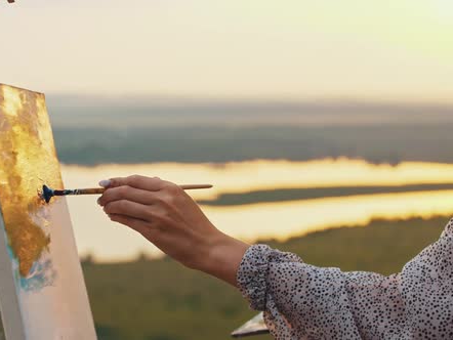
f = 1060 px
1. What's the spatial distance between the point at (443, 256) and the paintbrush near (95, 190)? Tell me briefly.
15.3 in or so.
2. Q: distance between the point at (25, 239) and the point at (13, 205)? Tell me briefly.
About 1.8 in apart.
3. From where this photo was taken, how far away is the paintbrush? Tell me briefly.
Depth: 45.9 in.
